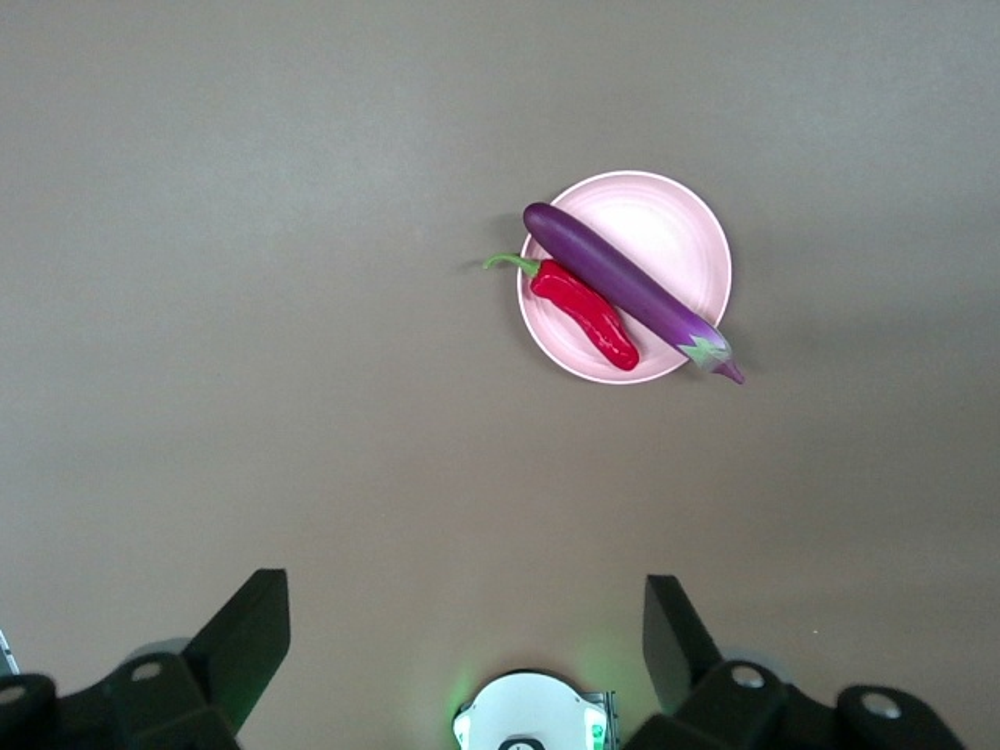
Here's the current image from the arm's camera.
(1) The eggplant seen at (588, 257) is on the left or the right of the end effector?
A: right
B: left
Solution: A
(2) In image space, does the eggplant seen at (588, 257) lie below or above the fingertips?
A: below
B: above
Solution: B
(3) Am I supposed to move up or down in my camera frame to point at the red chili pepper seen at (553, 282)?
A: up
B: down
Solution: A
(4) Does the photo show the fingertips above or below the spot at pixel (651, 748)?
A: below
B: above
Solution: B
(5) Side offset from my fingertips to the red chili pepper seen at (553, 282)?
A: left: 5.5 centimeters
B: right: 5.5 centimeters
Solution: B
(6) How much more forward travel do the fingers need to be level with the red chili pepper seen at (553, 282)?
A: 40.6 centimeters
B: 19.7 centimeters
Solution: A
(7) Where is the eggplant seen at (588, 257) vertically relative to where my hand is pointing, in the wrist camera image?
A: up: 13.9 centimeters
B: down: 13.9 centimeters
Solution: A
